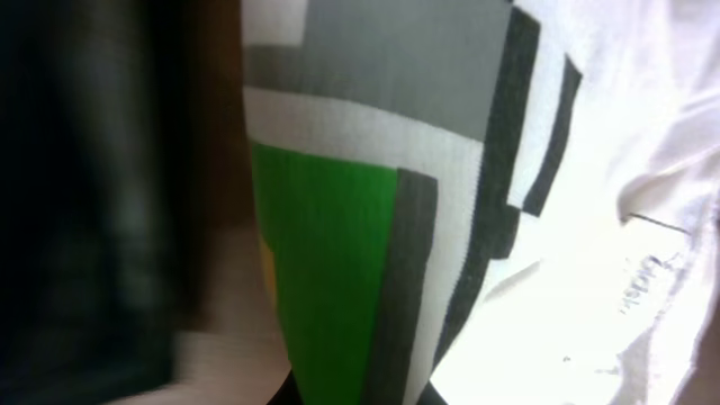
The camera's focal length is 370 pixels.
How far away does pixel <258, 255> sit from the point where this was shot? [centimetres] A rough figure will do. Reply in plain English. -> The z-distance from the camera to pixel <258, 255> is 16 cm.
Quick one: depth of pixel <195, 234>? [centimetres] A rough figure will do. Reply in plain English. -> The distance from the camera to pixel <195, 234> is 16 cm.
How far away does pixel <224, 174> sit from the point where this was shot? [centimetres] A rough figure will do. Reply in plain English. -> Pixel <224, 174> sits 16 cm from the camera.
Taking depth into account, what's the distance between pixel <195, 234> and pixel <258, 255>? [centimetres] A rough figure will do. Reply in plain English. -> Taking depth into account, pixel <195, 234> and pixel <258, 255> are 3 cm apart.
How far is pixel <239, 116> from me, looking through this camera? [centimetres] A rough figure will do. Reply in plain English. -> The distance between the lens and pixel <239, 116> is 15 cm.
In this photo, does pixel <226, 203> lie less than 30 cm from the point the shot was taken from? Return a boolean. -> true
What's the range from the camera to pixel <174, 316>? [centimetres] A rough figure will do. Reply in plain English. -> Pixel <174, 316> has a depth from the camera of 16 cm.
Could you estimate how far pixel <161, 287> is from the camera? [centimetres] A rough figure will do. Reply in plain English. -> The distance between the lens and pixel <161, 287> is 14 cm.
